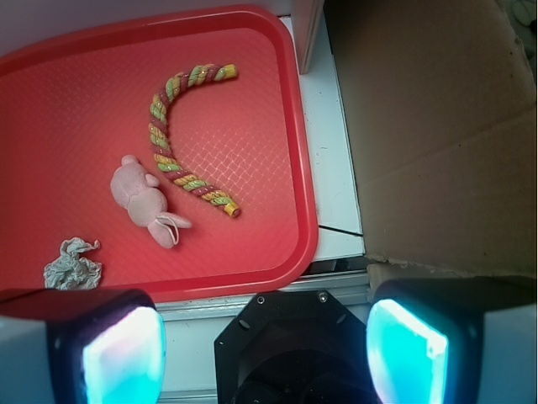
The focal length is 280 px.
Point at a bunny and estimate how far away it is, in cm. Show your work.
Position in the image: (141, 199)
Endpoints: (130, 217), (161, 191)
Apparent size = sqrt((161 - 130)^2 + (217 - 191)^2) = 40 px
True size ≈ 3.8 cm
Depth = focal length * true size / apparent size = 280 * 3.8 / 40 = 26.6 cm
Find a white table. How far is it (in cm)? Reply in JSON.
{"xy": [332, 151], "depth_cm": 29.2}
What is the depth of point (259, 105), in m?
0.297
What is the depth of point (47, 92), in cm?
30.7
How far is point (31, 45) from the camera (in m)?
0.306
